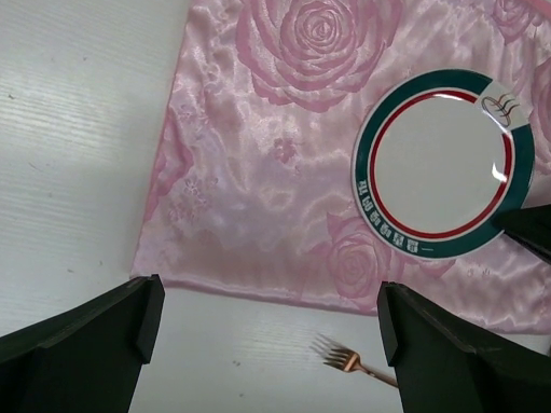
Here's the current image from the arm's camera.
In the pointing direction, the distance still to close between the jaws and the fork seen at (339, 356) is thirteen centimetres.
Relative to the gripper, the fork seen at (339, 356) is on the right.
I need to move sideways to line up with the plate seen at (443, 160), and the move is eighteen centimetres right.
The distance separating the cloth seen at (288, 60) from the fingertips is thirty centimetres.
